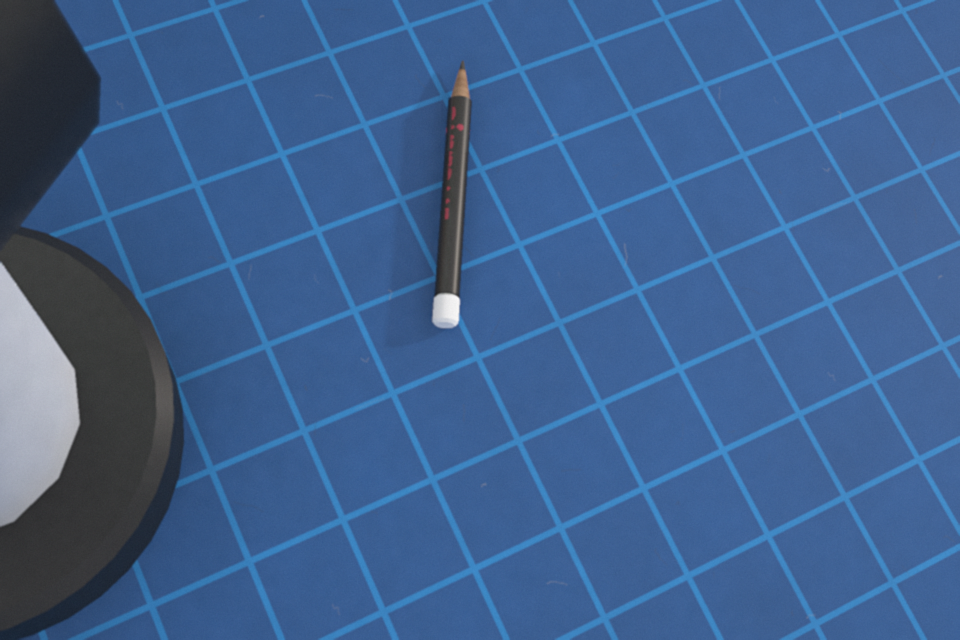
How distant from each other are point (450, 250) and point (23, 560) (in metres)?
0.152

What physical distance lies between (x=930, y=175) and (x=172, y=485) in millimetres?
276

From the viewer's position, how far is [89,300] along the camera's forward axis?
0.312m

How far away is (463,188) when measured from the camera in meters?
0.369

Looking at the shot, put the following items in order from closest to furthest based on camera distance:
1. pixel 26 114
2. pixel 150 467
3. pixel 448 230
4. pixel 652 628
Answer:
pixel 26 114
pixel 150 467
pixel 652 628
pixel 448 230

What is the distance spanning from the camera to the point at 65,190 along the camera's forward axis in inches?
14.10

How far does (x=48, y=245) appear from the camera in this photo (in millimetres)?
316

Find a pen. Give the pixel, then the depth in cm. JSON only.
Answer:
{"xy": [453, 205], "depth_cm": 36.6}

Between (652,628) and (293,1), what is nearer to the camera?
(652,628)

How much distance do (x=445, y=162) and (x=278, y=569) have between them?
0.138 m

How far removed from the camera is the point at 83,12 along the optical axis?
0.379 meters

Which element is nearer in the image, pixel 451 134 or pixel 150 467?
pixel 150 467

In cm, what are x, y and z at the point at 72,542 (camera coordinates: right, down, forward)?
(-10.4, 5.7, 29.2)

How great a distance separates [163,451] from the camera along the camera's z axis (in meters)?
0.305

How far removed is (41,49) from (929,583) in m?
0.304

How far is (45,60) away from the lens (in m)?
0.165

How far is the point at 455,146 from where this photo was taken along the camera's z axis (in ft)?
1.223

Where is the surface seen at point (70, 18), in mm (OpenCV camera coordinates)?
(-135, -99, 377)
